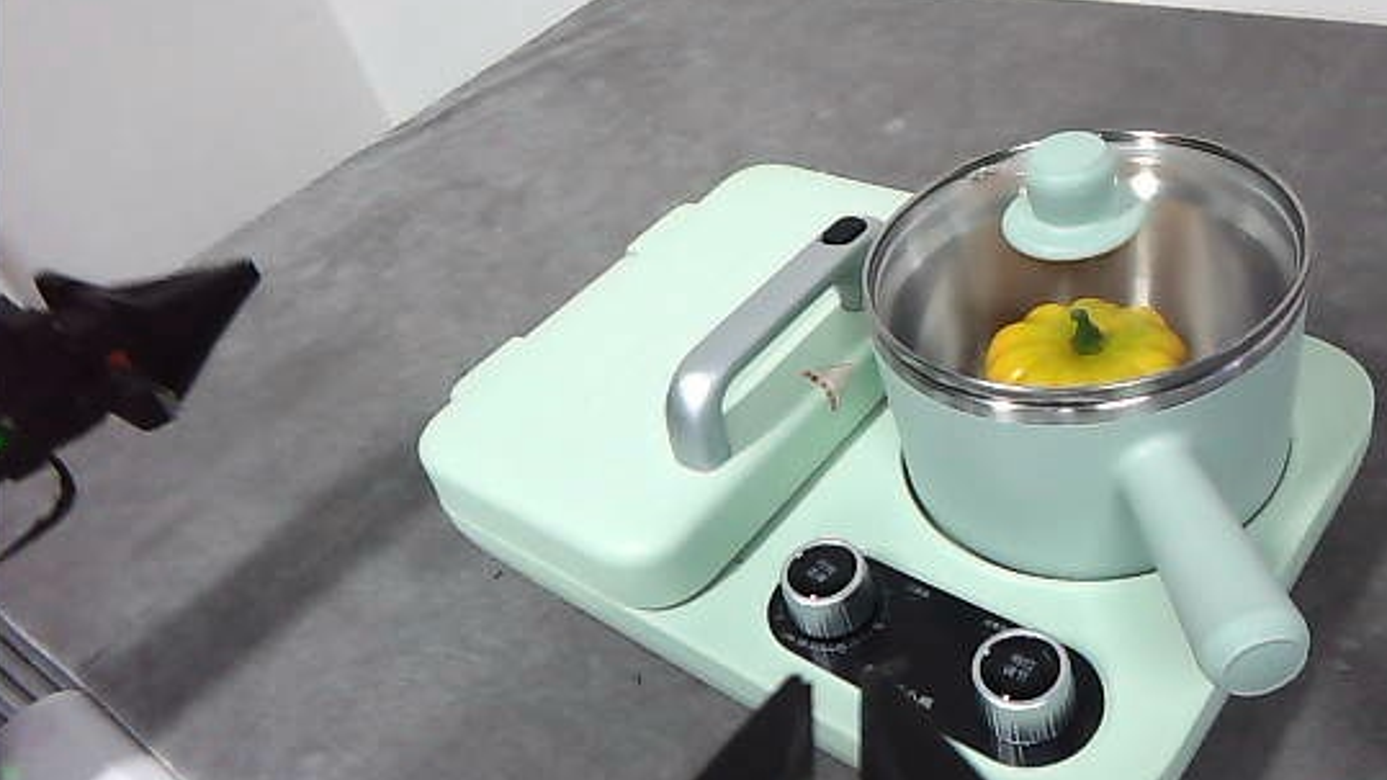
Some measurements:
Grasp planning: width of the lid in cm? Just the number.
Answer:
10.0
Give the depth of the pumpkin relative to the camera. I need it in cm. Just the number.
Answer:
42.2
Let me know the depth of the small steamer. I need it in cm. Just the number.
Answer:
37.3
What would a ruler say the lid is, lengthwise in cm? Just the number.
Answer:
15.2
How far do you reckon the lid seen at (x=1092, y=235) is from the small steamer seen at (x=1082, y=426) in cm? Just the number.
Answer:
6.8
